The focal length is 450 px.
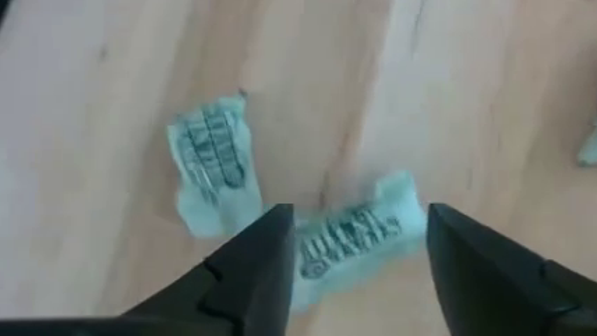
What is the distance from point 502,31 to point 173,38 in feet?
0.38

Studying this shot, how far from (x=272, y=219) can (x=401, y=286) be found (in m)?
0.07

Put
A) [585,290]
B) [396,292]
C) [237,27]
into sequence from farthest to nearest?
[237,27]
[396,292]
[585,290]

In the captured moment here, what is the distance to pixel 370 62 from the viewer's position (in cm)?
15.6

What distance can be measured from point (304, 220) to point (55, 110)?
9.8cm

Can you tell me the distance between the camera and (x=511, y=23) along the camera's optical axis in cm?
15.3

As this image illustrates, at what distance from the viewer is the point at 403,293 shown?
0.467 feet

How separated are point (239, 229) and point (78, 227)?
5.5 cm

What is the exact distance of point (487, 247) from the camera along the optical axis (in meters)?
0.08

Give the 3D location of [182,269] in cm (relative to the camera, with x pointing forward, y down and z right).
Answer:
(15.1, 3.3, -3.7)

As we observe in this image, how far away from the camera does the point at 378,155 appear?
0.494ft

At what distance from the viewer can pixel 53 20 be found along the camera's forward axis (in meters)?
0.17

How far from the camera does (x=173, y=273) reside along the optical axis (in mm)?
151

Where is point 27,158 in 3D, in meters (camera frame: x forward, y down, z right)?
(0.163, -0.004, -0.094)

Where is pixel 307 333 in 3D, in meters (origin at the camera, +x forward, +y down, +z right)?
(0.143, 0.051, 0.003)

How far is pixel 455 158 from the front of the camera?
0.15 metres

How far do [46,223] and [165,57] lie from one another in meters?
0.07

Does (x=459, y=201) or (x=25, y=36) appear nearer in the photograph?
(x=459, y=201)

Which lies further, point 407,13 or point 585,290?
point 407,13

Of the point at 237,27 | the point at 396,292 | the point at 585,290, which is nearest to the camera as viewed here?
the point at 585,290

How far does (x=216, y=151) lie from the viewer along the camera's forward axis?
148 millimetres

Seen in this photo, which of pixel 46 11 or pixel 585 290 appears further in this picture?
pixel 46 11

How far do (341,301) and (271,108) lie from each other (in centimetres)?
6.8
